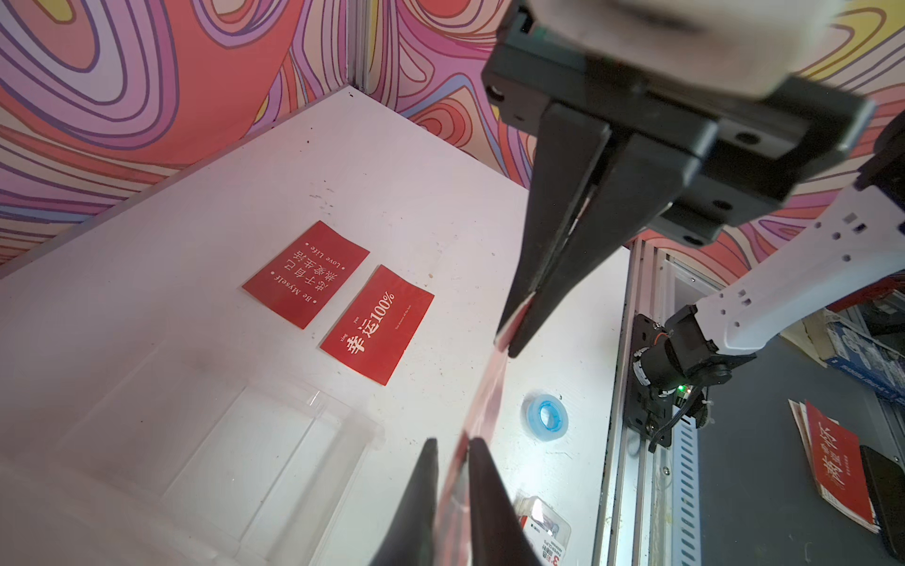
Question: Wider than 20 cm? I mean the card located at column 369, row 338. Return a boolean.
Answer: False

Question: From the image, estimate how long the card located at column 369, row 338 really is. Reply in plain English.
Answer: My estimate is 14.0 cm.

